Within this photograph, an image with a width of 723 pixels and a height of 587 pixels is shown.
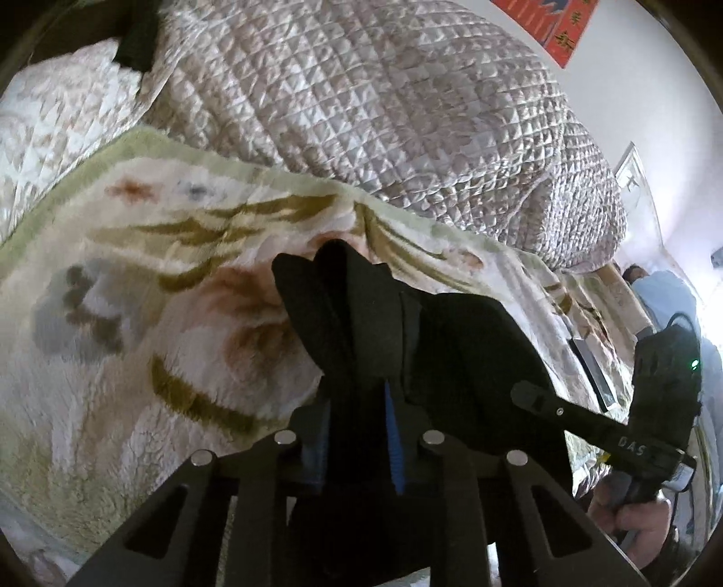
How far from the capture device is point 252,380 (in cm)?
16.0

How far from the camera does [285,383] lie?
16.8 cm

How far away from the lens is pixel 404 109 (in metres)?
0.392

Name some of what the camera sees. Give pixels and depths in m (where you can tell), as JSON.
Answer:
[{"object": "bed", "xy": [54, 398]}, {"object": "wall", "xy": [633, 90]}, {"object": "fleecy cream blanket", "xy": [149, 316], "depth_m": 0.150}, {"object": "heaped quilted comforter", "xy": [361, 99], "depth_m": 0.371}, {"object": "black pants", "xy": [470, 342]}, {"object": "red poster", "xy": [556, 32]}]

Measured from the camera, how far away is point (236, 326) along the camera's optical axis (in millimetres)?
184

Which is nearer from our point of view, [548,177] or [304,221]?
[304,221]

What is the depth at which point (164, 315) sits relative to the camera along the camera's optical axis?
15.8cm

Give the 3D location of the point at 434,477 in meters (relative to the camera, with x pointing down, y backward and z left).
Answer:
(0.046, -0.065, -0.021)

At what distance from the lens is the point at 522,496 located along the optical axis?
4.8 cm

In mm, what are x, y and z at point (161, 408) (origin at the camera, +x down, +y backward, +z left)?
(54, -118, 107)

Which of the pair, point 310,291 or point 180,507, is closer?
point 180,507

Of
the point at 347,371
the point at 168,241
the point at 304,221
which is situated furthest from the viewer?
the point at 304,221

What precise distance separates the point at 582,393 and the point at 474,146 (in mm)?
466

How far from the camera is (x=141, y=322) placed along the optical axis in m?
0.143

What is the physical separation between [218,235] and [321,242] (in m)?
0.106

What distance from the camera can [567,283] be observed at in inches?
26.72

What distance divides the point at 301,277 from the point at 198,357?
0.283 feet

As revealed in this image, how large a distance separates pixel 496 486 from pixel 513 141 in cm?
57.6
